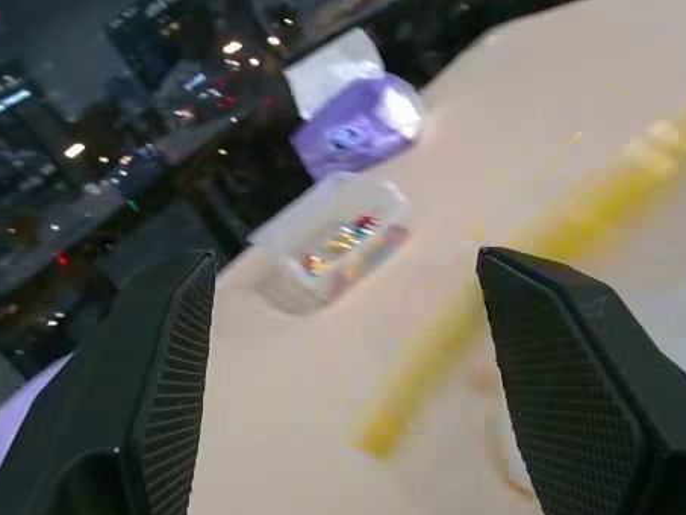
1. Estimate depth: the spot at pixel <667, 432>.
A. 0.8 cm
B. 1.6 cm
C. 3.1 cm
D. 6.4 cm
D. 6.4 cm
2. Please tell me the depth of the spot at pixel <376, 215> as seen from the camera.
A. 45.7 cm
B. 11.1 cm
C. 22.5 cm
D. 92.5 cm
A. 45.7 cm
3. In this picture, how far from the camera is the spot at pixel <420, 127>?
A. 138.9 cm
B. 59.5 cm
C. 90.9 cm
B. 59.5 cm
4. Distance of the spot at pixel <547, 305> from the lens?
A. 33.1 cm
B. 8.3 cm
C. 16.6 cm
B. 8.3 cm
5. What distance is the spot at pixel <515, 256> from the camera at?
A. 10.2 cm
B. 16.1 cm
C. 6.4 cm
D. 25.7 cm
A. 10.2 cm
